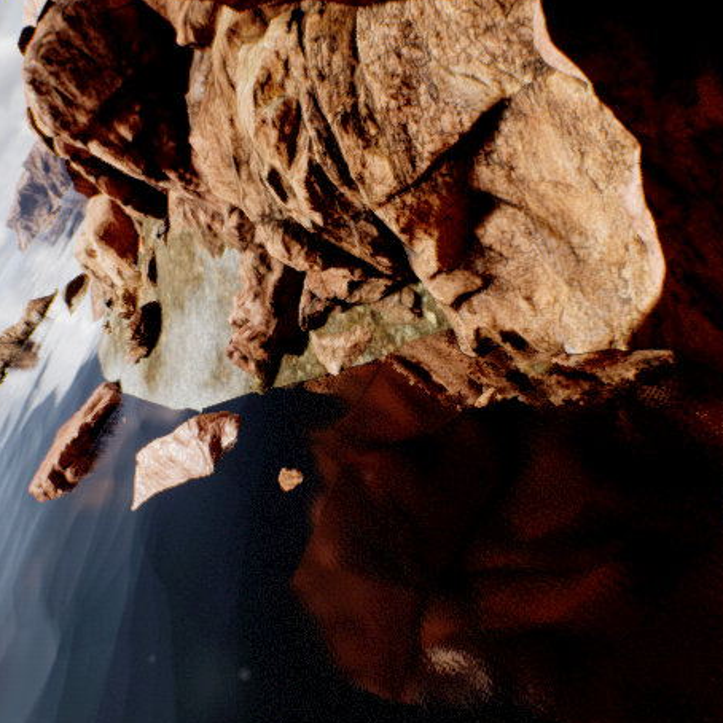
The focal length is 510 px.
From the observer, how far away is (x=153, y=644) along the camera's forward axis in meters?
8.79

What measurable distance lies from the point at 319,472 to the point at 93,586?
7.54 meters

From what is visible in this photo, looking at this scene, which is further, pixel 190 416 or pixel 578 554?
pixel 190 416

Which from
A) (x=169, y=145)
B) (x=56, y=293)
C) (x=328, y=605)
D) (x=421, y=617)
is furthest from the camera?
(x=56, y=293)

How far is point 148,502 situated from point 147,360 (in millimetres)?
5095

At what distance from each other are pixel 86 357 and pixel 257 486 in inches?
726

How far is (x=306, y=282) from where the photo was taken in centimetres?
820

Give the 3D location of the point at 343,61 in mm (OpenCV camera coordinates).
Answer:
(-197, -2992, 4984)

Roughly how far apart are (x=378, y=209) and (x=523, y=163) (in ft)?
4.79

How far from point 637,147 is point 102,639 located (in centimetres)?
1199

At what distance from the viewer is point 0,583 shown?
16.7m

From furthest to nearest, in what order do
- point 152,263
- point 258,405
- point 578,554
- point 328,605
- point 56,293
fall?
point 56,293 → point 152,263 → point 258,405 → point 328,605 → point 578,554

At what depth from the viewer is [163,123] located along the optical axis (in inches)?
305

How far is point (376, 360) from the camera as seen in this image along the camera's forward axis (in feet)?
26.7

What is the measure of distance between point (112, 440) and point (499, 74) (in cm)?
1490

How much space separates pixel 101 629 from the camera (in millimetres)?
10327

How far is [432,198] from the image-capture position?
5268 mm

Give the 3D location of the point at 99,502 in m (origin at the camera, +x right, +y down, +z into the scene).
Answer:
(-7.26, 3.88, 13.69)

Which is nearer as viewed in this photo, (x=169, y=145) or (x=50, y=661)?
(x=169, y=145)

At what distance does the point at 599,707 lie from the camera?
13.8ft

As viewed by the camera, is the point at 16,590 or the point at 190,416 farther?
the point at 16,590

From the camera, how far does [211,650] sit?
301 inches

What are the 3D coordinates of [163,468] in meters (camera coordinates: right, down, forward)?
(-4.45, 2.38, 11.13)
